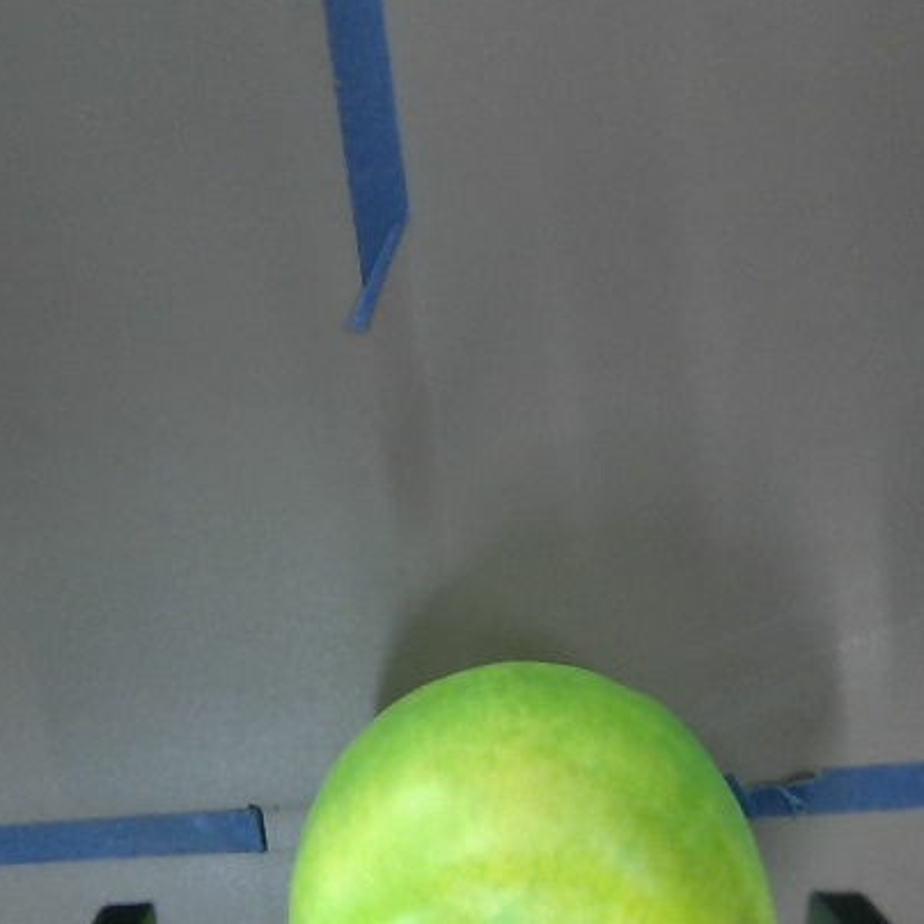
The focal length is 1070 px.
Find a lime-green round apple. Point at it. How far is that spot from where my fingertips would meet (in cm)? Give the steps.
Where the fingertips would meet: pixel (475, 922), depth ≈ 16.0 cm
Lime-green round apple: pixel (533, 904), depth ≈ 14.9 cm
Ahead = object depth - fingertip depth = 14.9 - 16.0 = -1.1 cm
Right of the fingertips ≈ 0.7 cm
Down from the fingertips ≈ -0.6 cm
Distance = √(ahead² + right² + down²) = √((-1.1)² + 0.7² + (-0.6)²) = 1.4 cm
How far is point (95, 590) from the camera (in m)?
0.215
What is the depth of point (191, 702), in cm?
21.8
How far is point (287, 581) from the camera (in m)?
0.209
